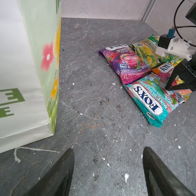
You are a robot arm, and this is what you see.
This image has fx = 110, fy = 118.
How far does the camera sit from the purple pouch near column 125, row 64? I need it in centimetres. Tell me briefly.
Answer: 33.3 centimetres from the camera.
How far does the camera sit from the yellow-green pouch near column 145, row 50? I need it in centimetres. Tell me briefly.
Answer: 40.7 centimetres from the camera.
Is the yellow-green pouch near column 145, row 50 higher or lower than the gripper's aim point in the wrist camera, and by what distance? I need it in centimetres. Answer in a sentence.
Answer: It's 3.6 centimetres up.
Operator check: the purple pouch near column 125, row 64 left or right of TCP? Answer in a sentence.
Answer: I'd say right.
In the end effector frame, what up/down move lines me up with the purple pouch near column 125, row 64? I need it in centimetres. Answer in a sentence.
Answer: That's 1.0 centimetres up, gripper frame.
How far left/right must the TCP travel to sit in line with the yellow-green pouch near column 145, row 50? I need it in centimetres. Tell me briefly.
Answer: About 14.0 centimetres right.
